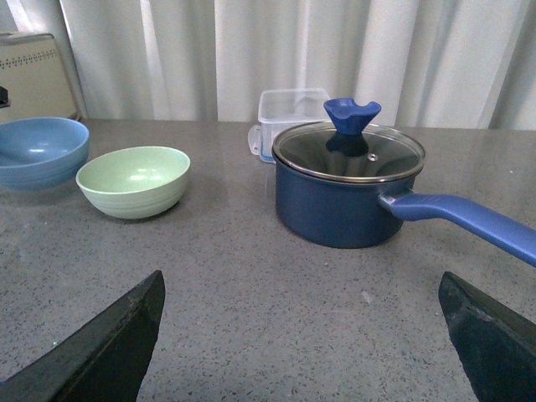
> Is the green bowl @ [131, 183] sitting left or right of the fingertips?
A: right B: left
B
> Tell me how far the end effector's fingertips are from the pot handle @ [501, 230].
A: 13.5 inches B: 8.3 inches C: 35.9 inches D: 22.0 inches
B
> Advance the TCP 6.2 inches along its approach direction: would it remain short of the green bowl?
A: No B: Yes
B
